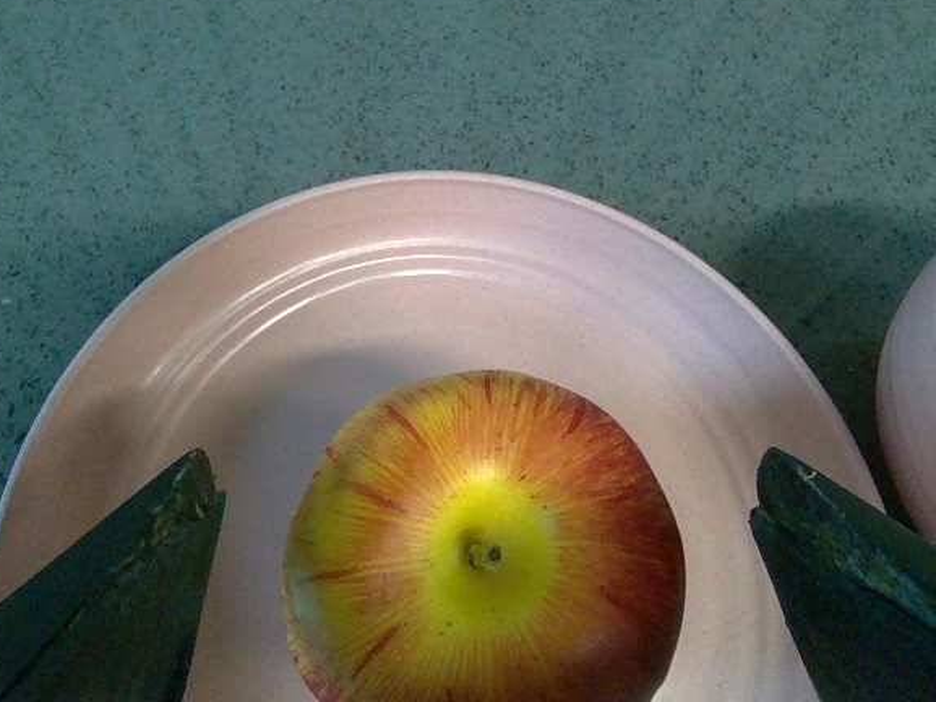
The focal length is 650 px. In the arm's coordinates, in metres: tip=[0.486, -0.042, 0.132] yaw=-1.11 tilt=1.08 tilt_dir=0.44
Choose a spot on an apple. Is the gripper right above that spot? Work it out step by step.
Apple: pixel (482, 548)
Where the gripper would land: (468, 468)
Error right in the picture ≈ 0.003 m
Error up in the picture ≈ -0.013 m
Picture right, in the arm's axes = (cos(yaw), sin(yaw)) = (cos(-1.11), sin(-1.11)) = (0.445, -0.896)
Picture up, in the arm's axes = (-sin(yaw), cos(yaw)) = (0.896, 0.445)
Move = error right × picture right + error up × picture up = 0.003 × (0.445, -0.896) + (-0.013) × (0.896, 0.445) = (-0.010, -0.008) m
Goal = tip + move = (0.486, -0.042) + (-0.010, -0.008) = (0.476, -0.050) m
Distance to move = √((-0.010)² + (-0.008)²) = 0.013 m
Lined up (within 0.02 m)? 0.013 < 0.02, so yes
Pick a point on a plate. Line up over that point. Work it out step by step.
Plate: pixel (433, 273)
Where the gripper would land: (468, 468)
Error right in the picture ≈ 0.000 m
Error up in the picture ≈ 0.078 m
Picture right, in the arm's axes = (cos(yaw), sin(yaw)) = (cos(-1.11), sin(-1.11)) = (0.445, -0.896)
Picture up, in the arm's axes = (-sin(yaw), cos(yaw)) = (0.896, 0.445)
Move = error right × picture right + error up × picture up = 0.000 × (0.445, -0.896) + 0.078 × (0.896, 0.445) = (0.070, 0.035) m
Goal = tip + move = (0.486, -0.042) + (0.070, 0.035) = (0.556, -0.007) m
Distance to move = √(0.070² + 0.035²) = 0.078 m
Lined up before moving (within 0.02 m)? 0.078 ≥ 0.02, so no
